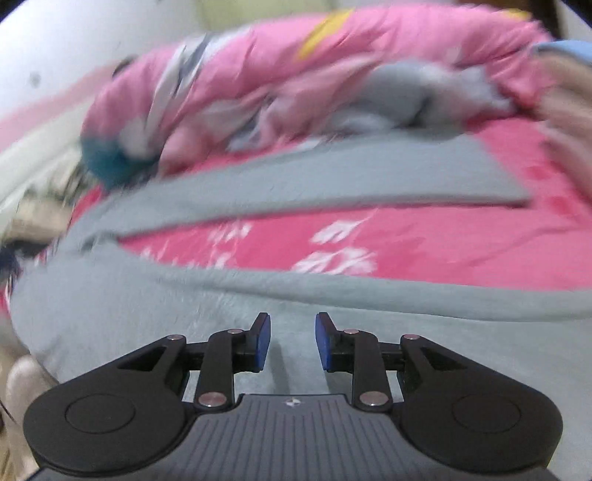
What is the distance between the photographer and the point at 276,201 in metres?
0.336

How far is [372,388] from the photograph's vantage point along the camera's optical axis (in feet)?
0.204

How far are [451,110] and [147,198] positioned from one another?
0.605m

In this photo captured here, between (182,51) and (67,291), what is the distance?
535 mm

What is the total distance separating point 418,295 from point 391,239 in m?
0.075

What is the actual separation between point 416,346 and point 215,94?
1.965 ft

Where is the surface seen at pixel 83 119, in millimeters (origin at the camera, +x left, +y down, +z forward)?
(1053, -661, 958)

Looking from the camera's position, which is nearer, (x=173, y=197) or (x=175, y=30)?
(x=173, y=197)

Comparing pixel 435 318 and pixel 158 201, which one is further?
pixel 158 201

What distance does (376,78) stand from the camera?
0.394 metres

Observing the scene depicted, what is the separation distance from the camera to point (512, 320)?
0.465 ft

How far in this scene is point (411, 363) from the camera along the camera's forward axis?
0.075 m

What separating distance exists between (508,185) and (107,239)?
59.6 centimetres

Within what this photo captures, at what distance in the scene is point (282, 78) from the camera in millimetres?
494

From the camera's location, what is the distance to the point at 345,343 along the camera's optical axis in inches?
3.82

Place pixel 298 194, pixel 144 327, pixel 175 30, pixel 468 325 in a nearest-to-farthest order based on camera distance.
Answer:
pixel 468 325 < pixel 144 327 < pixel 298 194 < pixel 175 30

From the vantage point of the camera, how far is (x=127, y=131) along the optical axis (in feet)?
1.757

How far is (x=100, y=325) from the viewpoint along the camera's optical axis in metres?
0.253

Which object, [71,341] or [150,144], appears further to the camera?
[150,144]

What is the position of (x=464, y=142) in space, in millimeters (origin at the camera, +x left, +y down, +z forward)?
(-274, -176, 358)

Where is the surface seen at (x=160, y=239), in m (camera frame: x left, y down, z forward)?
(0.196, -0.017, 0.375)

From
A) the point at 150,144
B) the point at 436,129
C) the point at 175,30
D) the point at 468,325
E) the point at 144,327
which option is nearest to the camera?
the point at 468,325

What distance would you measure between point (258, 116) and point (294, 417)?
59.0 centimetres
